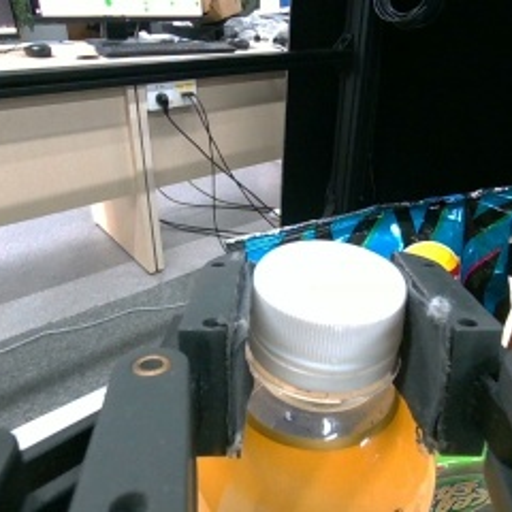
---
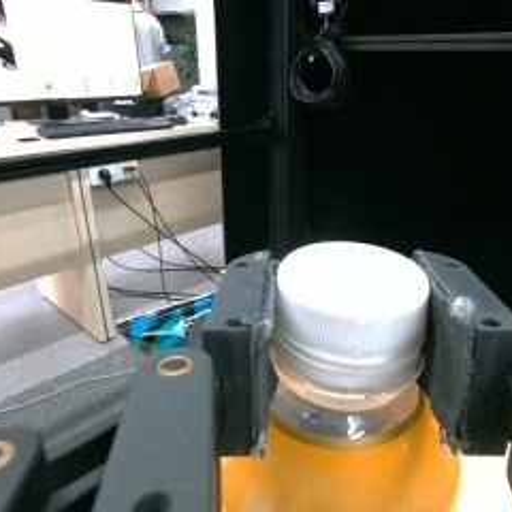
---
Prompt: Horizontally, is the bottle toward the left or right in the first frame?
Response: right

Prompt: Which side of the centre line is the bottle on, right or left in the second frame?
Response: right

